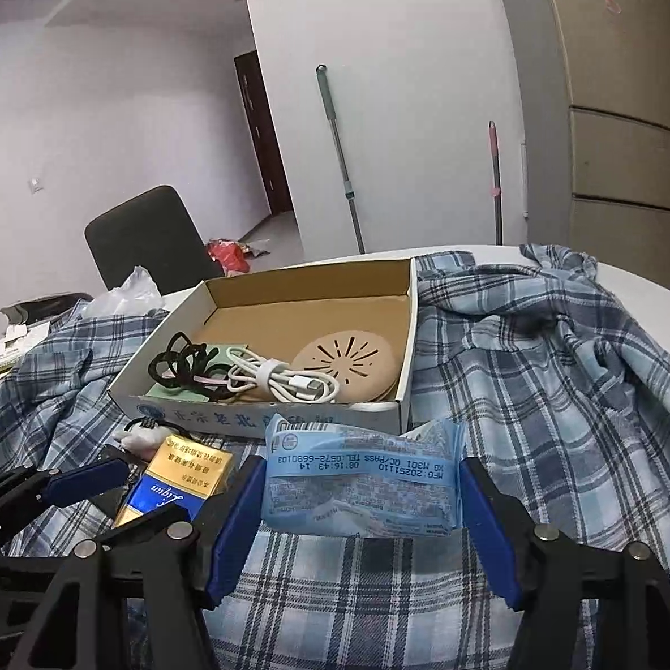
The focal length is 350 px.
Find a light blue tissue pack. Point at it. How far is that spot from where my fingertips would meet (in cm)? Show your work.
Where the fingertips would meet: at (361, 467), depth ≈ 12.9 cm
Light blue tissue pack: at (333, 480), depth ≈ 10.8 cm
Forward = object depth − fingertip depth = 10.8 − 12.9 = -2.1 cm
Right of the fingertips ≈ -0.9 cm
Down from the fingertips ≈ -0.2 cm
Distance = √(forward² + right² + down²) = √((-2.1)² + (-0.9)² + (-0.2)²) = 2.3 cm
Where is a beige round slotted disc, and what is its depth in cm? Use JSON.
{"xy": [365, 368], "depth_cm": 24.3}
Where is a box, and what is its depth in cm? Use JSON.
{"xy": [274, 311], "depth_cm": 35.6}
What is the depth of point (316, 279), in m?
0.344
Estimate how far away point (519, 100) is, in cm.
89.1
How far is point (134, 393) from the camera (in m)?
0.265
